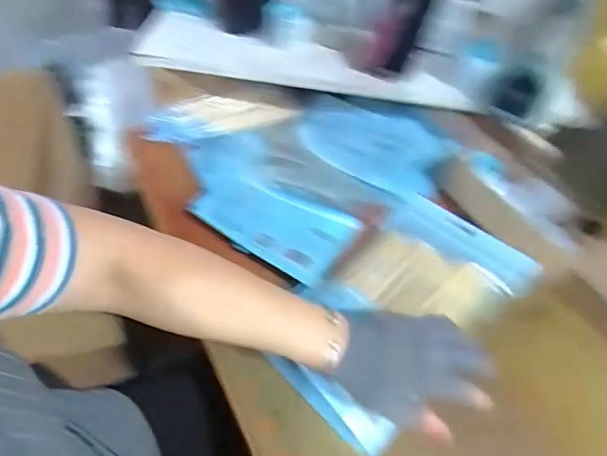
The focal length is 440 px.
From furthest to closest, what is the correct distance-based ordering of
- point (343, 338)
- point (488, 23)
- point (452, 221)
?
point (488, 23) > point (452, 221) > point (343, 338)

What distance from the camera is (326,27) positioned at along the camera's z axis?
2.552 ft

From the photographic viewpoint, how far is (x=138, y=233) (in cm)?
34.0

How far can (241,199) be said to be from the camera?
2.073 feet

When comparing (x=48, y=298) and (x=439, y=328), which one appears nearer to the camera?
(x=48, y=298)

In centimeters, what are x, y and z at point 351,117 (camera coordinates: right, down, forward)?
(8.0, -18.4, 73.5)

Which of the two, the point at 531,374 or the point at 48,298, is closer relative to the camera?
the point at 48,298

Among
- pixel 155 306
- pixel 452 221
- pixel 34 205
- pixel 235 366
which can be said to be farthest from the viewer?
pixel 452 221

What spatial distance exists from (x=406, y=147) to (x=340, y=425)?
1.482 feet

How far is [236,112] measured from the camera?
2.431 feet

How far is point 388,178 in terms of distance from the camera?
71.9 centimetres

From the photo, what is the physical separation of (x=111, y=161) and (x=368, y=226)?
0.645 m

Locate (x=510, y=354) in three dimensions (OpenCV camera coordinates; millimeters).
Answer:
(252, 155, 553)

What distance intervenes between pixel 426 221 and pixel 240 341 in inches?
14.59

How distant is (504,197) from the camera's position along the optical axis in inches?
24.69

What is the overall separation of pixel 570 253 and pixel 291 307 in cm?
40.8

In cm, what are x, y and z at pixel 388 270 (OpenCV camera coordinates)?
(10.5, 5.3, 55.1)

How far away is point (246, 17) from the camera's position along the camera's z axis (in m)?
0.707

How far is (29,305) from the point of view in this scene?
0.910 ft

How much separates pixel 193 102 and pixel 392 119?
0.329m

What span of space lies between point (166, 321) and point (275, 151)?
1.303 feet

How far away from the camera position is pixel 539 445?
52.7 centimetres

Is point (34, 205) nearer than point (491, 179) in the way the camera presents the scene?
Yes
